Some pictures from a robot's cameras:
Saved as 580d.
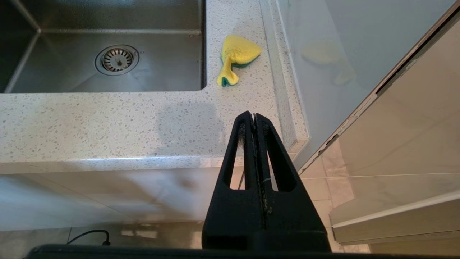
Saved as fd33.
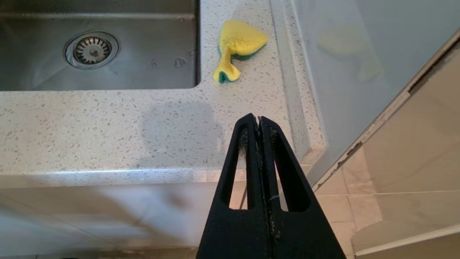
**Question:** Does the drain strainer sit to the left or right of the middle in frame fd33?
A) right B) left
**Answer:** B

